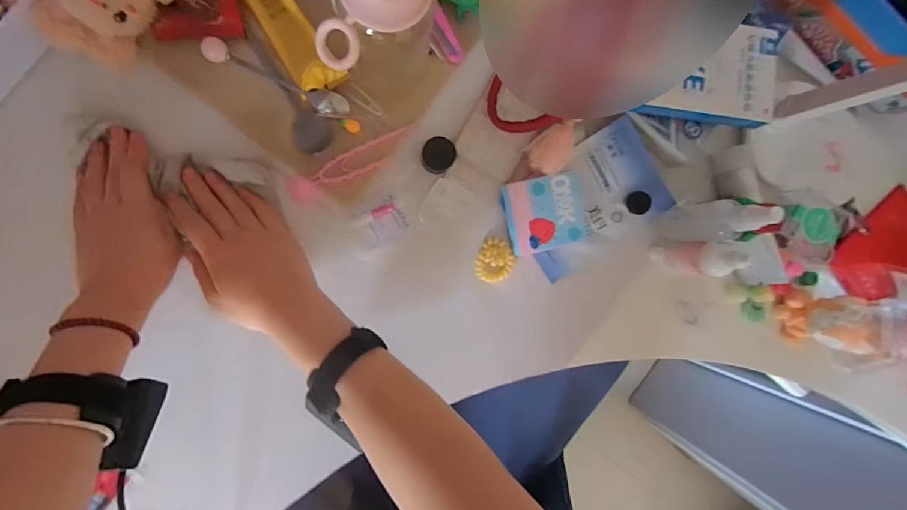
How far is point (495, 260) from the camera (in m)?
0.445
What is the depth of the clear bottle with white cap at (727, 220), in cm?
40.1
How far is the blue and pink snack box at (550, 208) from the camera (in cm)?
44.7
